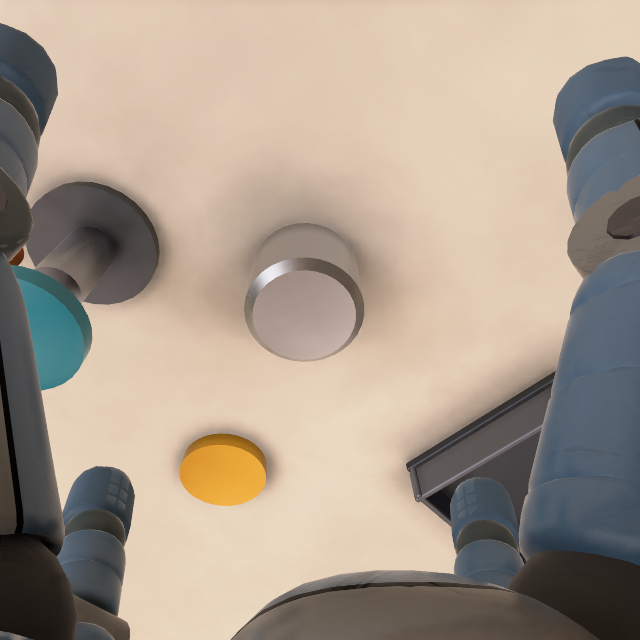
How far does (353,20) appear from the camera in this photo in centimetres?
26.7

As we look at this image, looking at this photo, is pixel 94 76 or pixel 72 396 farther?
pixel 72 396

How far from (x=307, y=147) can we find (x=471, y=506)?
207mm

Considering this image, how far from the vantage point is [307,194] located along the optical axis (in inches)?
12.27

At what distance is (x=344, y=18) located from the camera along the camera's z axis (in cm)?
26.6

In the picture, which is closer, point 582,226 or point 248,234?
point 582,226

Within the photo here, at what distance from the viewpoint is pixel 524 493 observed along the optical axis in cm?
43.3

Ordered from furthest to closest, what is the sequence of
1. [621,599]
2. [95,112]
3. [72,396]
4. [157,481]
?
[157,481] > [72,396] > [95,112] > [621,599]

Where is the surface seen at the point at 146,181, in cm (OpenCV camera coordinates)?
(-9.9, -7.9, 30.6)

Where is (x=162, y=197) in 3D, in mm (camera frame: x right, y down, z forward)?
(-91, -71, 311)

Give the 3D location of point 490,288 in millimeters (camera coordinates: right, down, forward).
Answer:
(110, -20, 345)

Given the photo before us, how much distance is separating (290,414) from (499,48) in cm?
26.7

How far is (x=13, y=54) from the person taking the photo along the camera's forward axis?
0.104 m

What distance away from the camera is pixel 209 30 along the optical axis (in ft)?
0.879

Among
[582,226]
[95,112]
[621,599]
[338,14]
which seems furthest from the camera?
[95,112]

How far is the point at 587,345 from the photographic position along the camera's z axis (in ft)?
0.214

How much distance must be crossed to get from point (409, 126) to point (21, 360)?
0.883 feet

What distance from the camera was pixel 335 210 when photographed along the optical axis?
31.7cm

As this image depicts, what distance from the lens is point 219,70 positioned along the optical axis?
0.277m

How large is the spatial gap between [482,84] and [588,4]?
0.059 meters

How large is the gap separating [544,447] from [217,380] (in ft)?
1.094

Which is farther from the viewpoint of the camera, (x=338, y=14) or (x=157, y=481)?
(x=157, y=481)

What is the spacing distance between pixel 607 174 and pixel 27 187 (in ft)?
0.319
